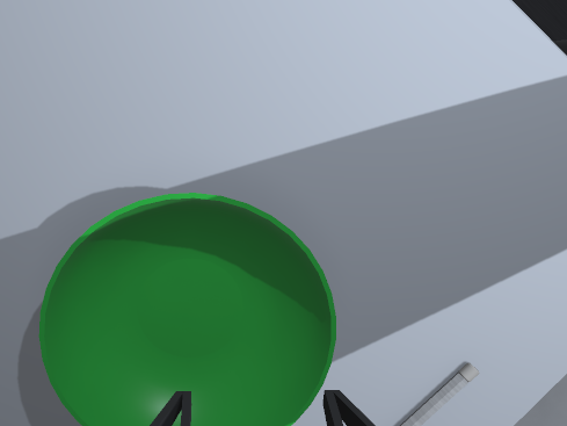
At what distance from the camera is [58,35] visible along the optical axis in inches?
11.91

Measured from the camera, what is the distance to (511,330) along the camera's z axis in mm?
398

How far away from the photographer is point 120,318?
343 millimetres

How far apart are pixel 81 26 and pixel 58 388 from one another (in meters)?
0.215

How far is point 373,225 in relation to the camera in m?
0.362

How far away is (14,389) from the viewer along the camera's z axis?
0.347 meters

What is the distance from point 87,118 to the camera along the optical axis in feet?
1.036

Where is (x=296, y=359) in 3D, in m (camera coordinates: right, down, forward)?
(0.008, 0.095, 0.348)

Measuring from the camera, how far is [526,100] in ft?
1.180

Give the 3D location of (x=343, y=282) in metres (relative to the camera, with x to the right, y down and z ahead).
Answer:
(0.040, 0.047, 0.368)

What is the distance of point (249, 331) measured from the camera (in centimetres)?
36.0

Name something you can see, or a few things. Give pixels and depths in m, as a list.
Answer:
- bowl (188, 324): 0.353 m
- pencil (434, 404): 0.392 m
